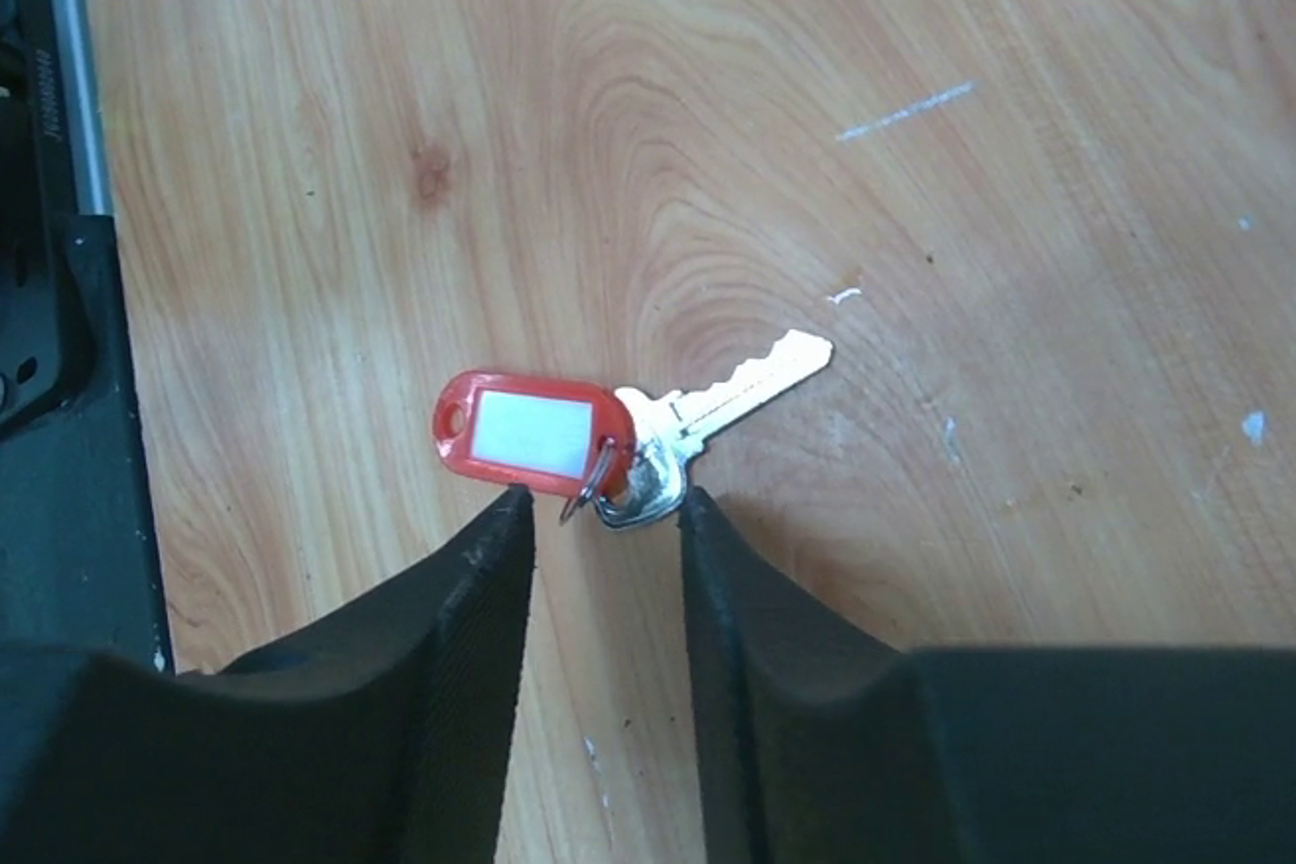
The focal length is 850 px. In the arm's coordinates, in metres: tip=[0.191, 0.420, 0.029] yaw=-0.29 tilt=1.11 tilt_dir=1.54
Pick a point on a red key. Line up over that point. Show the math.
Red key: at (539, 431)
Where the gripper would land: (630, 509)
Offset right in the picture ≈ -0.018 m
Offset up in the picture ≈ 0.015 m
Picture right, in the arm's axes = (cos(yaw), sin(yaw)) = (cos(-0.29), sin(-0.29)) = (0.958, -0.286)
Picture up, in the arm's axes = (-sin(yaw), cos(yaw)) = (0.286, 0.958)
Move = offset right × picture right + offset up × picture up = -0.018 × (0.958, -0.286) + 0.015 × (0.286, 0.958) = (-0.013, 0.020) m
Target = tip + move = (0.191, 0.420) + (-0.013, 0.020) = (0.178, 0.440) m
Distance to move = √((-0.013)² + 0.020²) = 0.024 m
Lined up before the move (within 0.02 m)? 0.024 ≥ 0.02, so no
